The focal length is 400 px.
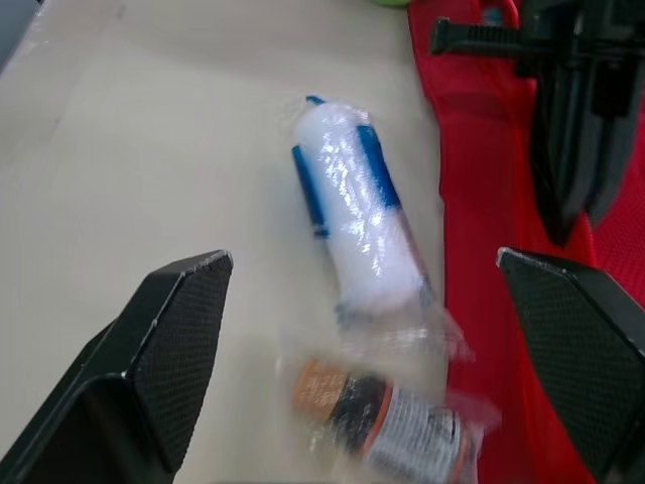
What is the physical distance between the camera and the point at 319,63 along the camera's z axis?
19.9 centimetres

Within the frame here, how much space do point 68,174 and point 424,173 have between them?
15.3cm

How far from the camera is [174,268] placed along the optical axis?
0.08 meters

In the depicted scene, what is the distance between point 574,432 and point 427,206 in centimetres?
12.2

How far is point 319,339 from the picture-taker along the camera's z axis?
151 millimetres

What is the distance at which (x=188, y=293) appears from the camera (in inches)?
2.92

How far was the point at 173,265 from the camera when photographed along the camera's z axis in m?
0.08

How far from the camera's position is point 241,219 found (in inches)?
6.42

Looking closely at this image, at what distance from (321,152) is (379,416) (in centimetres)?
9.9

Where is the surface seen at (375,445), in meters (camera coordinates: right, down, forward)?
(0.016, 0.063, 0.122)

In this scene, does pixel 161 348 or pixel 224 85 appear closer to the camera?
pixel 161 348

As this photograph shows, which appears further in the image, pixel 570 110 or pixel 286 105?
pixel 286 105

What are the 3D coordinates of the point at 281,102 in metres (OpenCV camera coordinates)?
(-0.020, -0.066, 0.186)

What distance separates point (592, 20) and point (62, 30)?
0.701 ft

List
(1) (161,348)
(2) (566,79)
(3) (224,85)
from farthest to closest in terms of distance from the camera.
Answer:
(3) (224,85)
(2) (566,79)
(1) (161,348)

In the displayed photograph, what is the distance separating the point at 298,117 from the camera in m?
0.18

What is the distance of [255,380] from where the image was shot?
14.0cm
